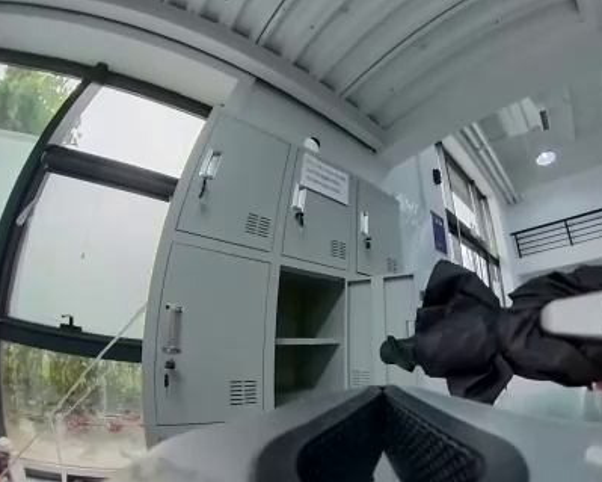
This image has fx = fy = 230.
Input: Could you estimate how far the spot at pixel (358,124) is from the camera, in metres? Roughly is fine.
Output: 1.71 m
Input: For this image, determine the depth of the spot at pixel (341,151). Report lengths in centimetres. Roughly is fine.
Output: 169 cm
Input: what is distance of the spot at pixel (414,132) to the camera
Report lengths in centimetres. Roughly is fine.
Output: 155 cm
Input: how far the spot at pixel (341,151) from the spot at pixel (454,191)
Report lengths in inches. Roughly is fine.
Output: 111 in
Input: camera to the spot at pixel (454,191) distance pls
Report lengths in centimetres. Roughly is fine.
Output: 331 cm
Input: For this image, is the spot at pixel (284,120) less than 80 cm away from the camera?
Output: no
